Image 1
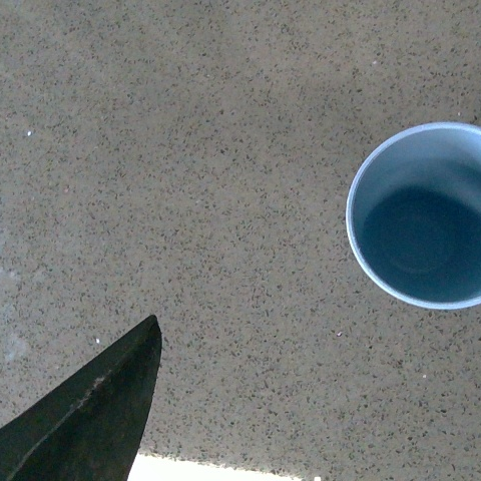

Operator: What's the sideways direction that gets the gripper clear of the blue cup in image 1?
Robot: Left.
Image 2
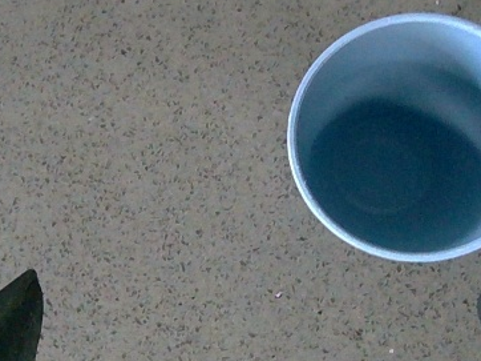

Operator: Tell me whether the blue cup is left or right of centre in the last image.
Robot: Right.
